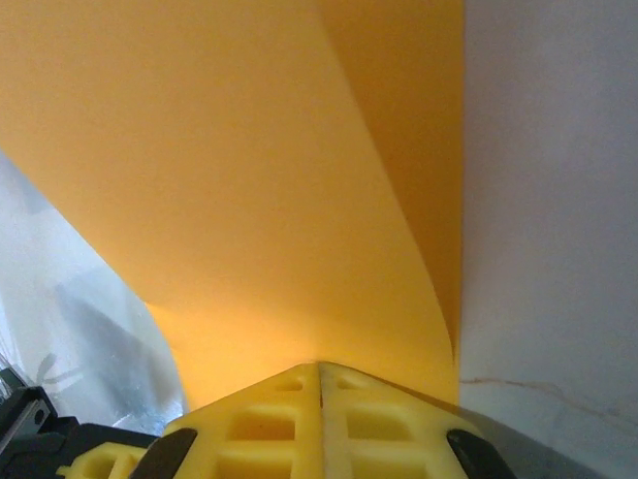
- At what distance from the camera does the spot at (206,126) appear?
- 8.0 cm
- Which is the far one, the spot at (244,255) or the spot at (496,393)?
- the spot at (244,255)
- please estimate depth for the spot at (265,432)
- 7.3 cm
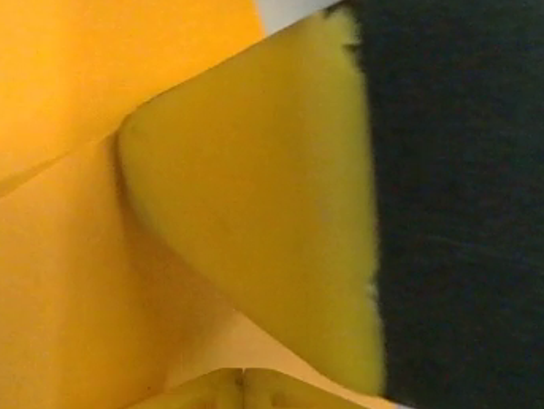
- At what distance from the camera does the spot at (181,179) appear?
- 6.8 cm
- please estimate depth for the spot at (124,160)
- 7.7 cm
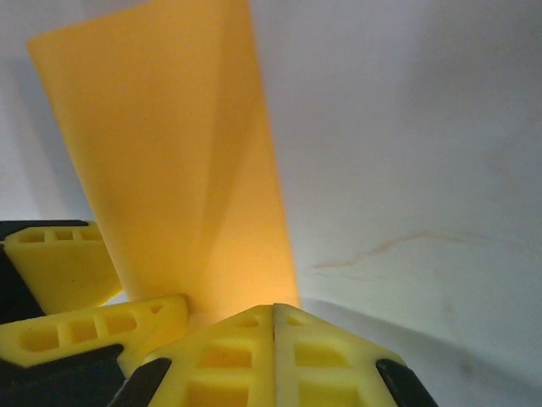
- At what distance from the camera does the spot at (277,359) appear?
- 6.3 cm
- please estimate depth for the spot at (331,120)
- 7.8 cm
